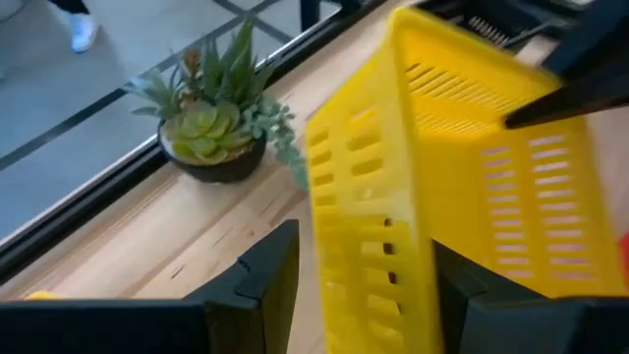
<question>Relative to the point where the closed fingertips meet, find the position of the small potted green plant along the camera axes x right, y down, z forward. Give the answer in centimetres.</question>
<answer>-9.0, -7.0, 15.7</answer>
